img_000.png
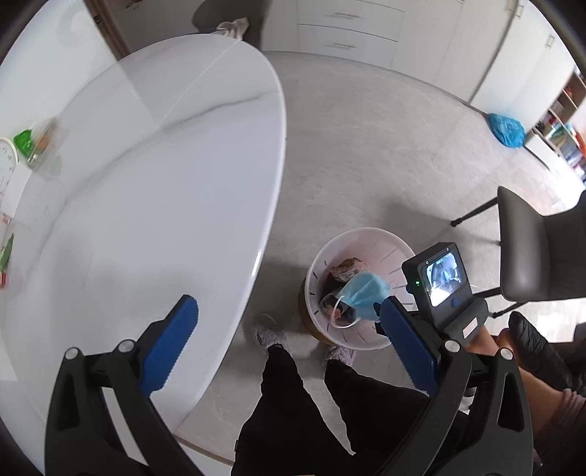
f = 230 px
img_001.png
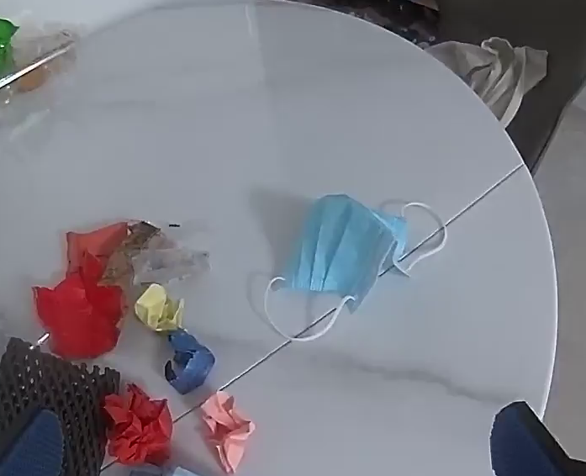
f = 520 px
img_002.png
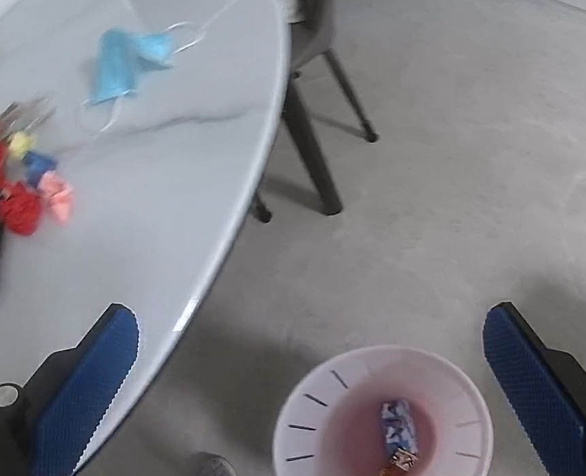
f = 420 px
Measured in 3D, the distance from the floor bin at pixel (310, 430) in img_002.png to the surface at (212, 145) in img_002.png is 40.7 centimeters.
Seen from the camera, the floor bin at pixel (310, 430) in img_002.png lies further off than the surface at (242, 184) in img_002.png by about 19.1 centimeters.
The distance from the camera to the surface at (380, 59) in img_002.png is 143.6 centimeters.
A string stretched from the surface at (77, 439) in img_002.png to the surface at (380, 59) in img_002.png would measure 157.5 centimeters.
